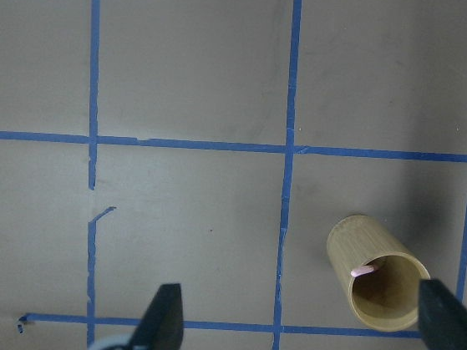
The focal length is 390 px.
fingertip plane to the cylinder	26.9 centimetres
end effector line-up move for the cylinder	Right 11.7 centimetres, down 13.9 centimetres
